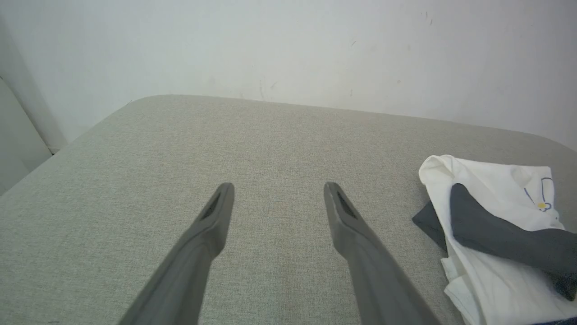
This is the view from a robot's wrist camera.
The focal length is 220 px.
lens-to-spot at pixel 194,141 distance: 33.4 centimeters
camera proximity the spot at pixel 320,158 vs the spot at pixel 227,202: the spot at pixel 227,202
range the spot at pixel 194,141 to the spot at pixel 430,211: 31.8 centimeters
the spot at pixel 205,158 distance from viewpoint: 30.2 centimeters
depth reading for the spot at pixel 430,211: 23.4 centimeters
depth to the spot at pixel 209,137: 34.4 centimeters
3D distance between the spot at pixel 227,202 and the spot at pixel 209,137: 27.4 centimeters
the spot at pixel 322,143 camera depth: 34.4 centimeters
